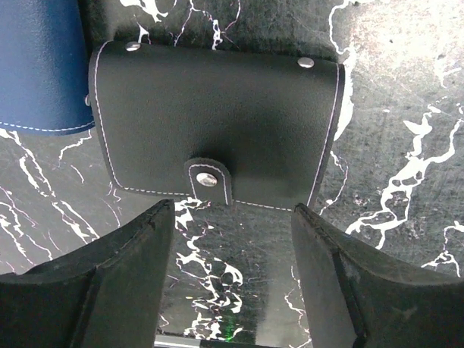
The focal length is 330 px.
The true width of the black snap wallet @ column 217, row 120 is 2.8 inches.
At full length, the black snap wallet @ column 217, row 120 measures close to 4.0 inches.
